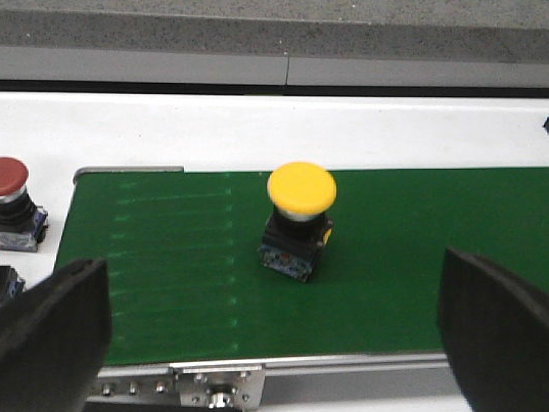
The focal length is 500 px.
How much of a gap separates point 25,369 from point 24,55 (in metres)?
0.502

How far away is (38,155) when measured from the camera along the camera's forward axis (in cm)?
46.9

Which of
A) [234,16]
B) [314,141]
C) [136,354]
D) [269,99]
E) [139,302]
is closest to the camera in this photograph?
[136,354]

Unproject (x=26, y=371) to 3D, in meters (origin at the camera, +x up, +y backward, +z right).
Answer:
(-0.026, -0.081, -0.039)

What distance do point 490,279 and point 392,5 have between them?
48.8cm

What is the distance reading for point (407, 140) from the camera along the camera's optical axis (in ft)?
1.722

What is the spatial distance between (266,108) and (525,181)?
265 mm

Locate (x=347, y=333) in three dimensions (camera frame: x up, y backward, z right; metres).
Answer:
(-0.076, -0.306, 0.043)

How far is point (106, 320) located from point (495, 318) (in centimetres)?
8.0

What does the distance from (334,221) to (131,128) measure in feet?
0.824

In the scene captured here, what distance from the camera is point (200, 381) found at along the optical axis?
294mm

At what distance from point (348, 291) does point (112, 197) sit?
176 mm

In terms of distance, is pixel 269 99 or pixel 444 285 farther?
pixel 269 99

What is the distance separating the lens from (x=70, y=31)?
479 millimetres

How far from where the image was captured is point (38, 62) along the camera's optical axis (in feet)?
1.670

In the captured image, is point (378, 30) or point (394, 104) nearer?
point (378, 30)

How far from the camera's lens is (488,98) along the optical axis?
1.913 feet

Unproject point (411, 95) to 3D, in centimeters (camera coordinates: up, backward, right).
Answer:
(12.7, -57.5, 15.8)

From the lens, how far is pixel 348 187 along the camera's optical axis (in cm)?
38.3

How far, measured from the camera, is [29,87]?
1.743 ft

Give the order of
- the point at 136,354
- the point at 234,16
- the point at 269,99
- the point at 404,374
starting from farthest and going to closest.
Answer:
the point at 269,99
the point at 234,16
the point at 404,374
the point at 136,354

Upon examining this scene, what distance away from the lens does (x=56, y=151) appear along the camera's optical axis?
47.5 centimetres

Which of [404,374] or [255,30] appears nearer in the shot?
[404,374]
